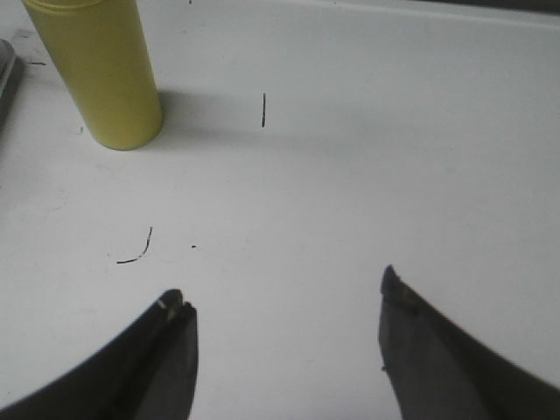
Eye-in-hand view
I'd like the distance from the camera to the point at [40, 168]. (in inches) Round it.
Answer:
14 in
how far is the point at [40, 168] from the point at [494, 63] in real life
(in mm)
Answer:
450 mm
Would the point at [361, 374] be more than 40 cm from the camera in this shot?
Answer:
No
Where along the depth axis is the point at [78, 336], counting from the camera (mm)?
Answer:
300 mm
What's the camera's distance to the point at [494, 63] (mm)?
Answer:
457 mm
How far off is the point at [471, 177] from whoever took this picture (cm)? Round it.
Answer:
39 cm
